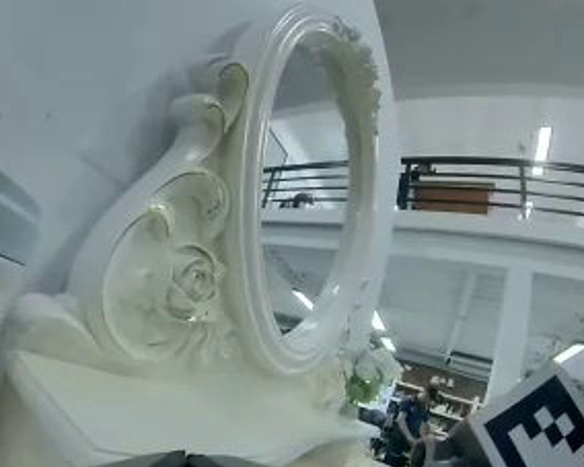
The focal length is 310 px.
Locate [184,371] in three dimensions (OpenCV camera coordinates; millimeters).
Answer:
(-102, 137, 274)

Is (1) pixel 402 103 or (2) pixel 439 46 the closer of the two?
(2) pixel 439 46

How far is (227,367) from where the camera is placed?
13.33 inches

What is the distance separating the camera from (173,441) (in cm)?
12.4

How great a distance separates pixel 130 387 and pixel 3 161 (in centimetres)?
20.2

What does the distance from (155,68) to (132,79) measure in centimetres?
3.5

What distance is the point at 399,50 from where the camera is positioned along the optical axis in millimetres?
4222

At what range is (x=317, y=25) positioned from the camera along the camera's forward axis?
510mm

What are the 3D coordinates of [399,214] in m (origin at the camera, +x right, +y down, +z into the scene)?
(1.154, -0.211, 3.479)

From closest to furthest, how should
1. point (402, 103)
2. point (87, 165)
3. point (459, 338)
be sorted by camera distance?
point (87, 165) → point (402, 103) → point (459, 338)

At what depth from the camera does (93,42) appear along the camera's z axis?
0.775ft

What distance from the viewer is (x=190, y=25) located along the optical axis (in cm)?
34.5

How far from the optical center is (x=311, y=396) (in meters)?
0.589

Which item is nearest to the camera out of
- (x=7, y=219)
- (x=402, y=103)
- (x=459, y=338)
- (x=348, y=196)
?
(x=7, y=219)

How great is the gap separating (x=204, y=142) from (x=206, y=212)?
0.068m

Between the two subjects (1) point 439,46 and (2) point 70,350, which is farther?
(1) point 439,46

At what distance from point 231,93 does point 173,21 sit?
0.125 m

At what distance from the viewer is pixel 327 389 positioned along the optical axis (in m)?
0.653

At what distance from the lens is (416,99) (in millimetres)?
4615

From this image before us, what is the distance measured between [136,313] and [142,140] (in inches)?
6.92

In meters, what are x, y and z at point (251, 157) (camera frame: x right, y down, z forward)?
(-0.040, -0.082, 0.335)

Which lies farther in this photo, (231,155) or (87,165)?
(231,155)

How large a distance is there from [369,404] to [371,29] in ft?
4.046
